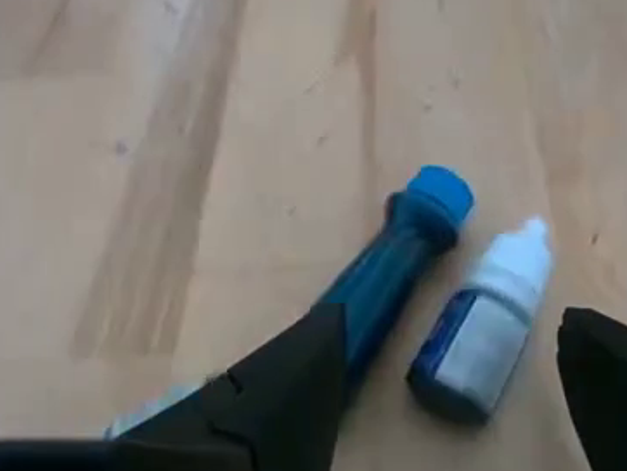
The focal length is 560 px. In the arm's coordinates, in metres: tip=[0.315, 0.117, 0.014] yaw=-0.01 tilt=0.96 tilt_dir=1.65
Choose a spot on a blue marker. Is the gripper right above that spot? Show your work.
Blue marker: at (397, 255)
Where the gripper would land: (453, 344)
Offset right in the image ~ -0.012 m
Offset up in the image ~ 0.025 m
Image right, in the arm's axes = (cos(yaw), sin(yaw)) = (cos(-0.01), sin(-0.01)) = (1.000, -0.010)
Image up, in the arm's axes = (-sin(yaw), cos(yaw)) = (0.010, 1.000)
Move = offset right * image right + offset up * image up = -0.012 * (1.000, -0.010) + 0.025 * (0.010, 1.000) = (-0.012, 0.025) m
New position = tip + move = (0.315, 0.117) + (-0.012, 0.025) = (0.303, 0.142) m
Distance to move = sqrt((-0.012)**2 + 0.025**2) = 0.028 m
Lined up (within 0.02 m)? 0.028 >= 0.02, so no
